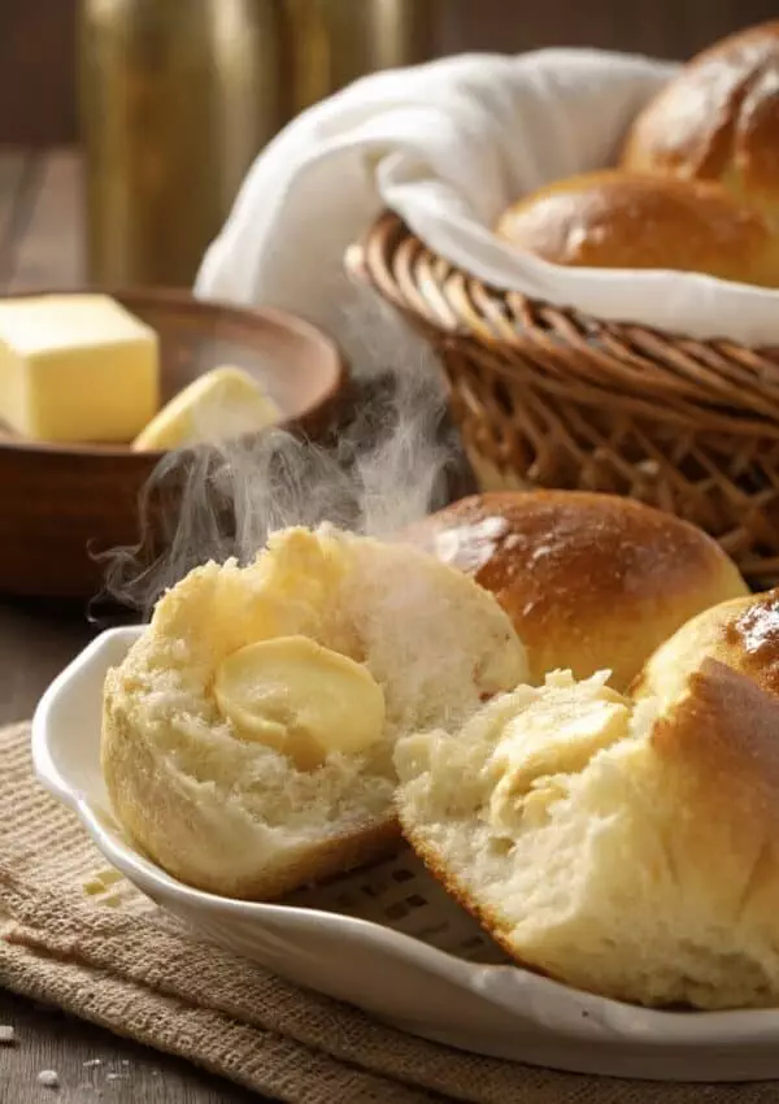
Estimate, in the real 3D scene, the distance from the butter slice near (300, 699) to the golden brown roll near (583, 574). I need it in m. 0.111 meters.
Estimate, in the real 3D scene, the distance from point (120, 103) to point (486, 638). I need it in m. 0.424 meters.
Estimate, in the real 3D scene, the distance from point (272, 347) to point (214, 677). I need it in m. 0.277 meters.
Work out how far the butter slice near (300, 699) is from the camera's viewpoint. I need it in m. 0.546 meters.
